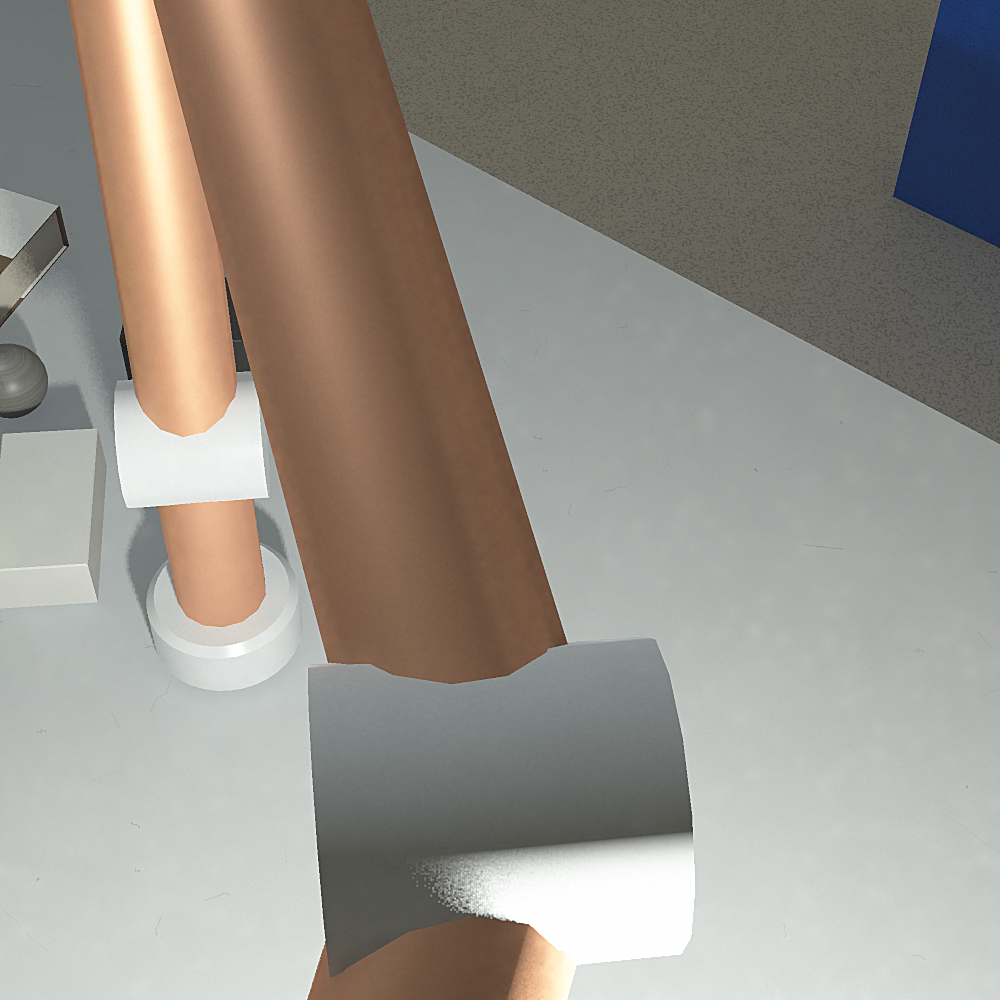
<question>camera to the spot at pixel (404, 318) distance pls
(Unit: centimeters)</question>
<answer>31.2 centimeters</answer>
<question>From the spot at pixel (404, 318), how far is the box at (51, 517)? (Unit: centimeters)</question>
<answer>58.7 centimeters</answer>
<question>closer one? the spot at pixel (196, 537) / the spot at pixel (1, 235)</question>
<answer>The spot at pixel (196, 537)</answer>
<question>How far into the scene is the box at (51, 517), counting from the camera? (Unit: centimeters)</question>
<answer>86.2 centimeters</answer>
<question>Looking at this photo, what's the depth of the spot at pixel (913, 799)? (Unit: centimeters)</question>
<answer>80.5 centimeters</answer>
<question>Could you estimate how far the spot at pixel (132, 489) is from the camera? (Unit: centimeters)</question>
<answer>72.6 centimeters</answer>
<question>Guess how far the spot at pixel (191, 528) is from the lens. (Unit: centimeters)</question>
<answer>76.1 centimeters</answer>
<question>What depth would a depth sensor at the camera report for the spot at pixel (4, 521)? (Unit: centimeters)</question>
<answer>86.0 centimeters</answer>
